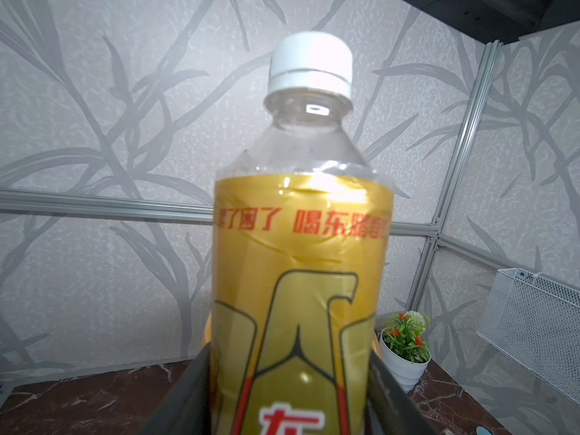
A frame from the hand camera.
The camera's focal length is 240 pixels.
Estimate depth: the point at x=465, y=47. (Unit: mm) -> Around 733 mm
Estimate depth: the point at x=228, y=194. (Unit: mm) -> Around 72 mm
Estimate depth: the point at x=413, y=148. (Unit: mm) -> Around 769 mm
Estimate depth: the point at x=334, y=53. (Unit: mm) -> Around 79 mm
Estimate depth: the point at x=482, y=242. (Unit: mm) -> Around 758 mm
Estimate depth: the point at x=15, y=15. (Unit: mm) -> Around 393 mm
